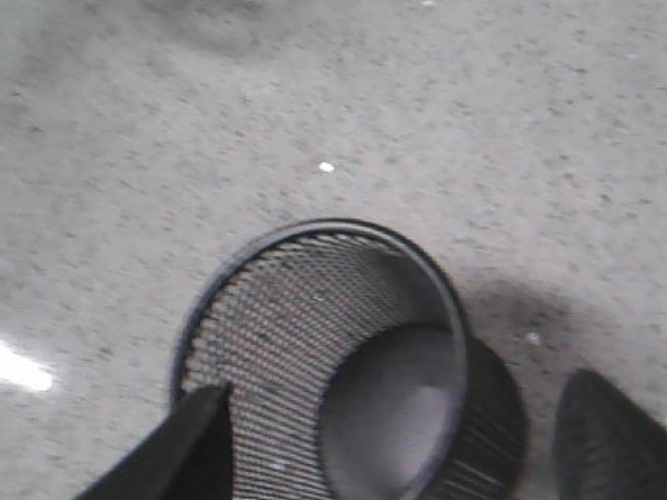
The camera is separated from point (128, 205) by 0.388 m.
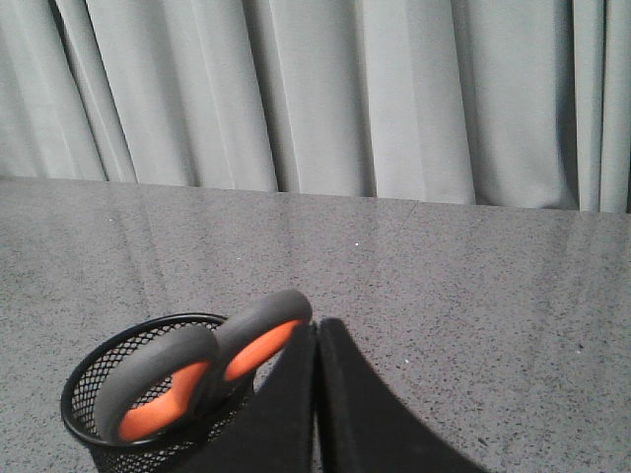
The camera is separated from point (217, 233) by 0.610 m.
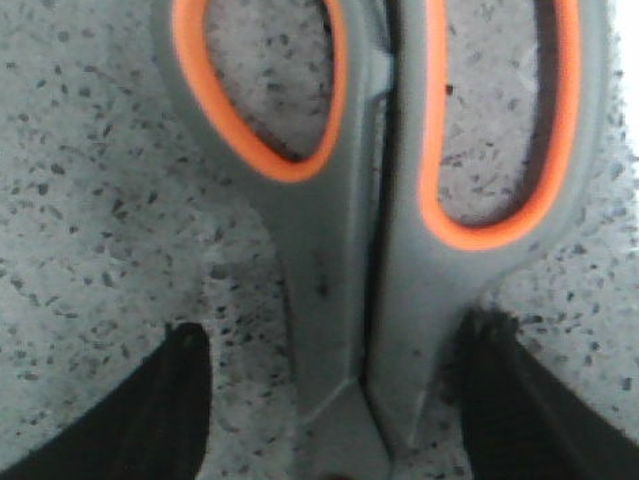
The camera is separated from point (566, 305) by 0.124 m.
